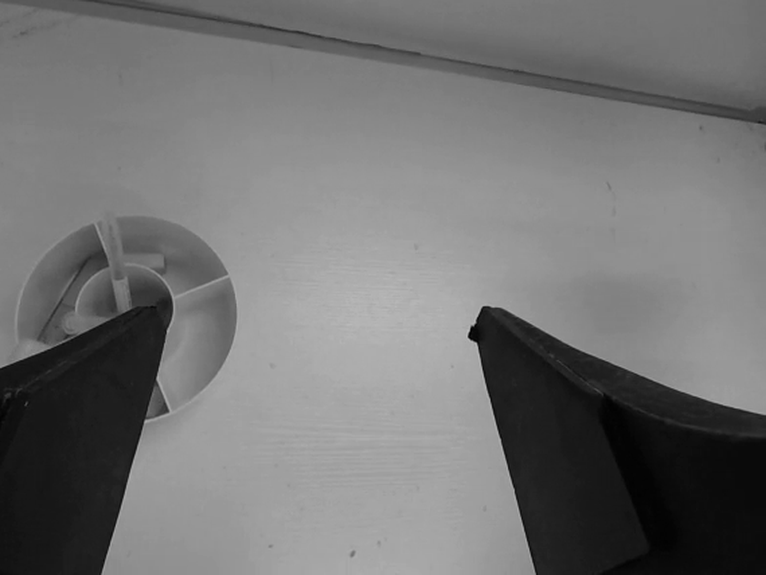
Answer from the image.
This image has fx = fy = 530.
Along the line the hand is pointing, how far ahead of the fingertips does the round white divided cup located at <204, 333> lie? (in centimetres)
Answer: It's 12.8 cm.
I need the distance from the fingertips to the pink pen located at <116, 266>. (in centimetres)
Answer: Looks like 23.5 cm.
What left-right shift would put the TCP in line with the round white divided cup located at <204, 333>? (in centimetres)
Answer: Roughly 9.7 cm left for the round white divided cup located at <204, 333>.
